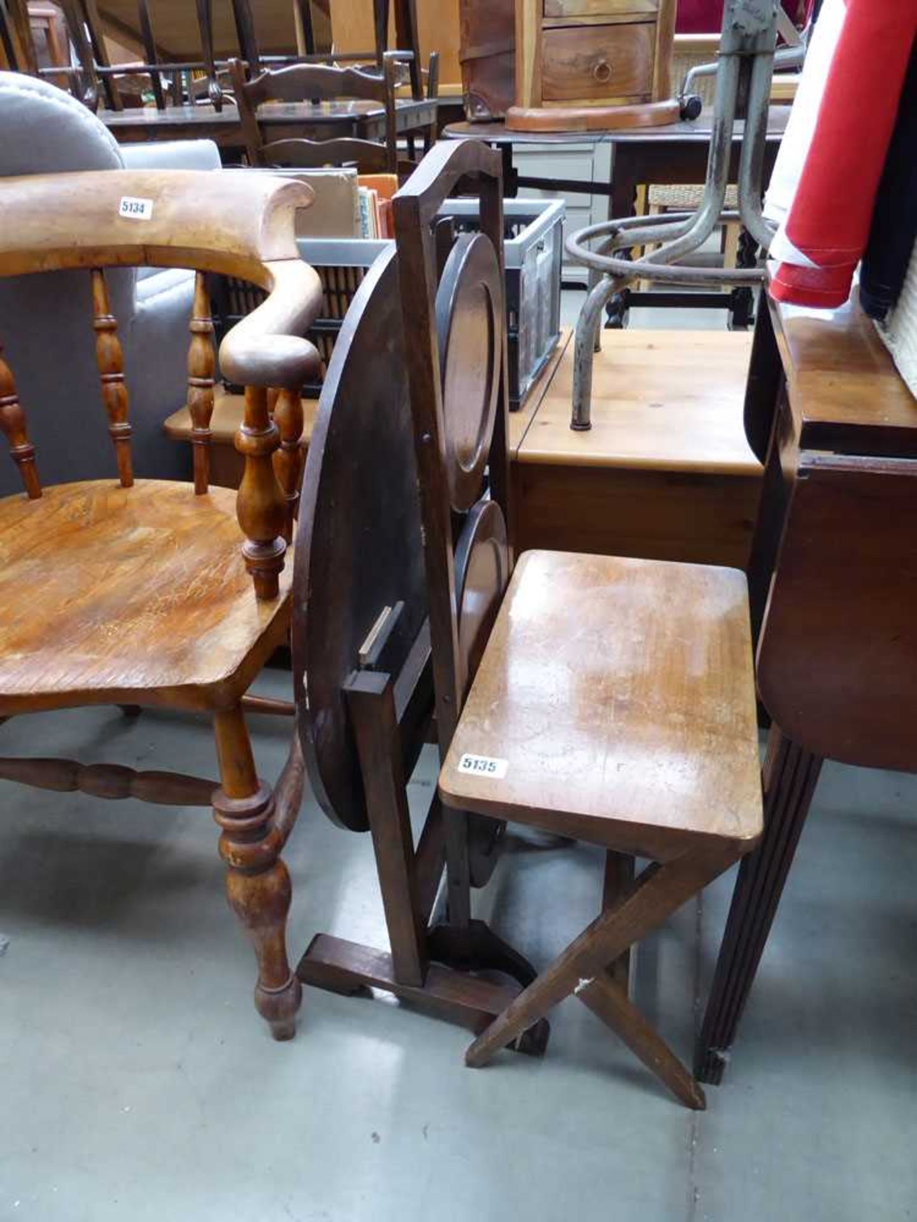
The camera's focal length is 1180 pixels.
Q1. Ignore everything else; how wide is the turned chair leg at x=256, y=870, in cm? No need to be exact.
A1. Approximately 7cm.

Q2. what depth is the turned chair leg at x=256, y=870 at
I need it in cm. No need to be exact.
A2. Approximately 134cm.

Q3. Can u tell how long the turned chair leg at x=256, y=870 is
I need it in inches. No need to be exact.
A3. Approximately 15in.

